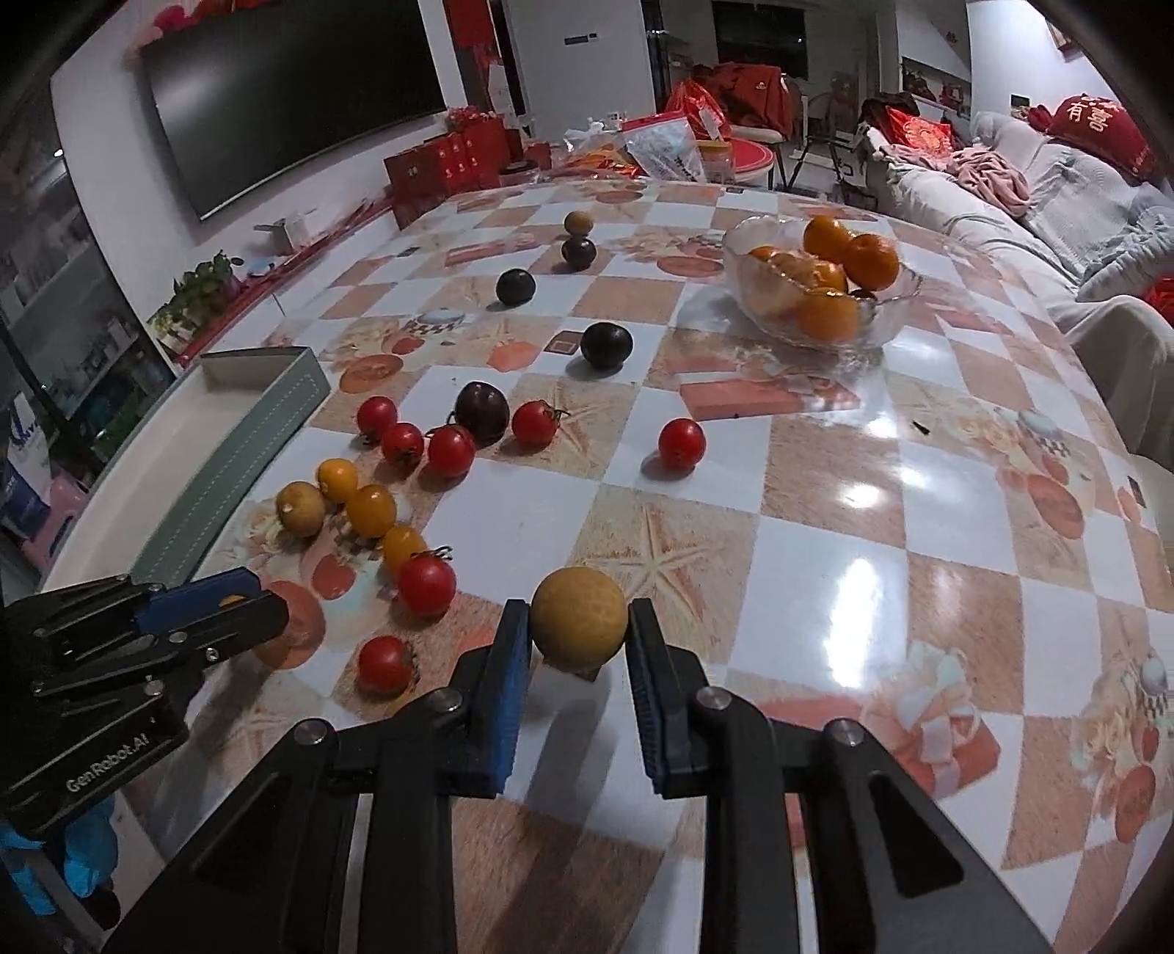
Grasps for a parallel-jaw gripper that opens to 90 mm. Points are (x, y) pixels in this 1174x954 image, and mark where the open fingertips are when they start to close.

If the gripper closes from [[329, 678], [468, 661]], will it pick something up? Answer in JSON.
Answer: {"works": true}

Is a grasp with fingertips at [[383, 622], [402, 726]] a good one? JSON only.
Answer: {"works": true}

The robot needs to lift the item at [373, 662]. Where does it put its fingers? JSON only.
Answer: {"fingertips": [[322, 696], [475, 636]]}

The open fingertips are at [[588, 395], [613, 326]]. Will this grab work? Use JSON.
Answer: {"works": true}

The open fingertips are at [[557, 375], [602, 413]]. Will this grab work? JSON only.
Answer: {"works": false, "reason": "misses"}

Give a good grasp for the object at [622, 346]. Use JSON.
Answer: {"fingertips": [[551, 382], [661, 334]]}

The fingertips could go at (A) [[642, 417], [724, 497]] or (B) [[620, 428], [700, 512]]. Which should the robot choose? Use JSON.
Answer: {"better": "A", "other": "slips"}

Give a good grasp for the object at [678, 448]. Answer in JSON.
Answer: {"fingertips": [[660, 409], [705, 506]]}

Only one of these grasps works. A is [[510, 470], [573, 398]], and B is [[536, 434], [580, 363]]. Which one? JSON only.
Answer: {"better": "A", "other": "finger_hits_object"}

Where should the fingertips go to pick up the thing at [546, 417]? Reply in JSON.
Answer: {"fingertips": [[531, 472], [542, 398]]}

